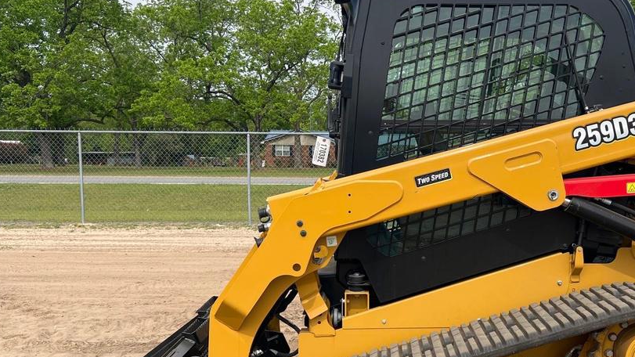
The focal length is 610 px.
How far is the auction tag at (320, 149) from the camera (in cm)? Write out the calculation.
Edges: (323, 136), (318, 166)
Actual size ≈ 17.5 cm
Size in the image = √((323 − 318)² + (166 − 136)²) = 30 px
Depth = focal length × actual size ÷ size in the image = 610 × 17.5 ÷ 30 = 355.8 cm
